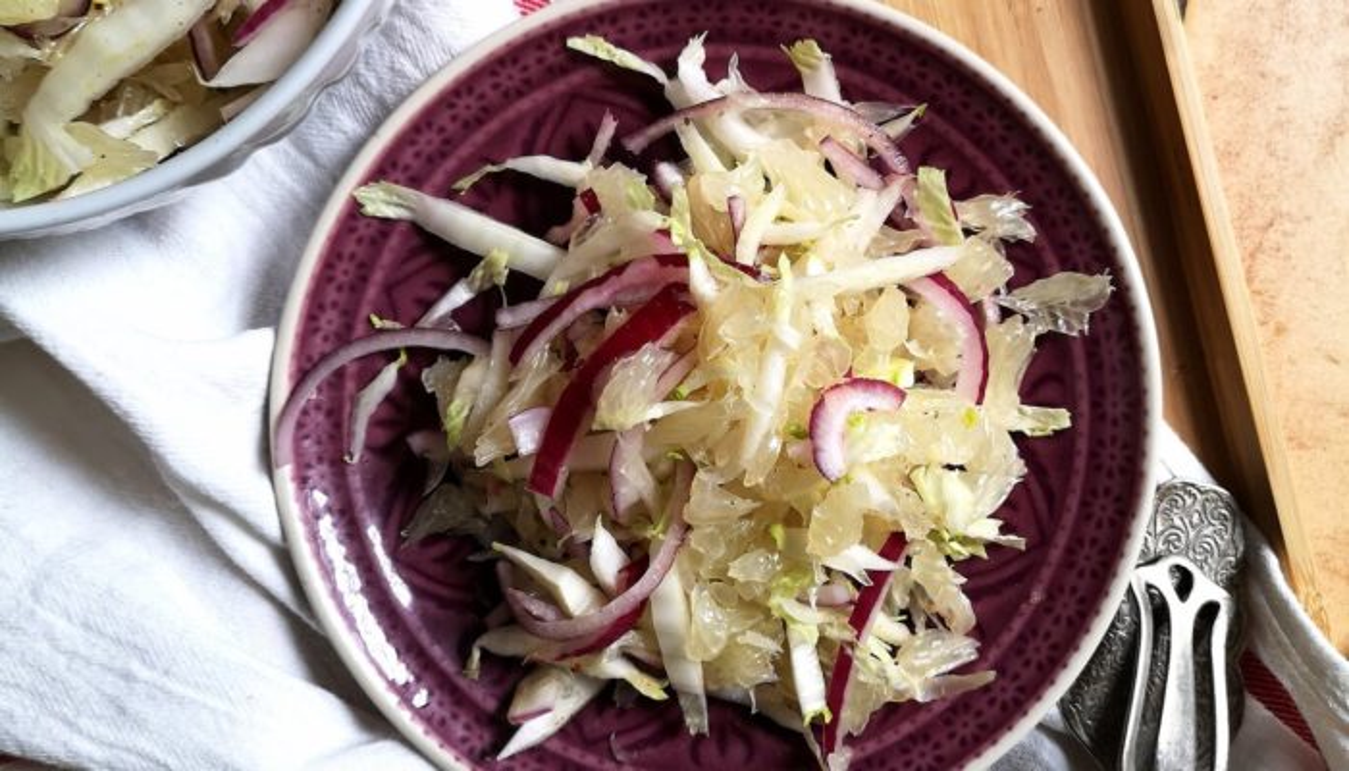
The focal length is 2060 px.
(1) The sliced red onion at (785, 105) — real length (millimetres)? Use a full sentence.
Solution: The longest side of the sliced red onion at (785, 105) is approximately 62 mm.
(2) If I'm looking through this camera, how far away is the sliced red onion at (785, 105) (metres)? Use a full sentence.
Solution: From the viewpoint of this photo, the sliced red onion at (785, 105) is 0.476 m away.
